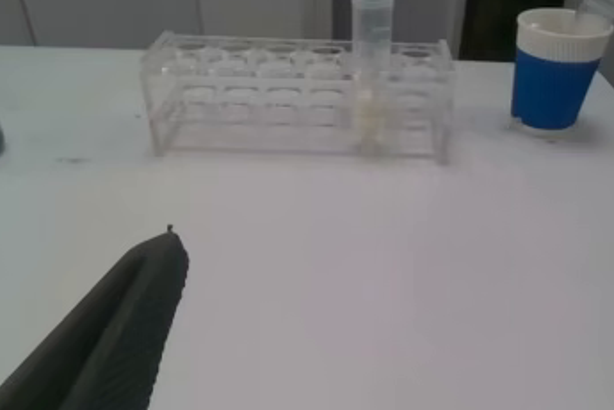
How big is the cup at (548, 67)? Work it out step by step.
Physical size ≈ 10.7 cm
Opposite edges: (525, 129), (571, 10)
Size in the image = √((571 - 525)² + (129 - 10)²) = 128 px
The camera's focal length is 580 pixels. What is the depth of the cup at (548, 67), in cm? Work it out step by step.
Distance = focal length × physical size / size in the image = 580 × 10.7 / 128 = 48.5 cm
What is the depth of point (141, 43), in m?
1.354
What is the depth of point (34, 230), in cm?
38.1
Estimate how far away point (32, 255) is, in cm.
36.1
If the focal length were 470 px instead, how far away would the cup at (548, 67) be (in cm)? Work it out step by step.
Distance = focal length × physical size / size in the image = 470 × 10.7 / 128 = 39.3 cm
